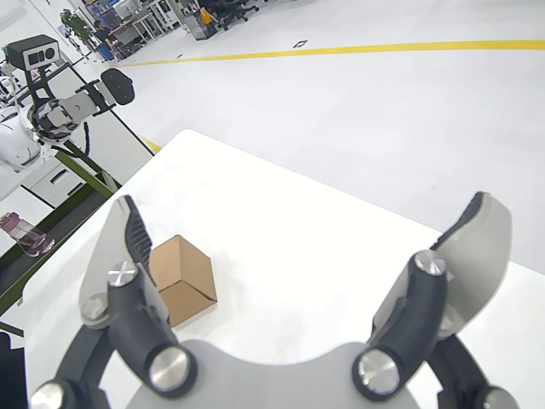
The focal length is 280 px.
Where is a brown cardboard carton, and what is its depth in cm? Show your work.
Location: (180, 268)
Opposite edges: (169, 239), (198, 312)
Size in the image = sqrt((198 - 169)^2 + (312 - 239)^2) = 79 px
True size: about 11.3 cm
Distance = focal length * true size / size in the image = 280 * 11.3 / 79 = 40.1 cm
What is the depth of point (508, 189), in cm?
93.7
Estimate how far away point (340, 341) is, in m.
0.30
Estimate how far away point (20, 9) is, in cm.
467.9
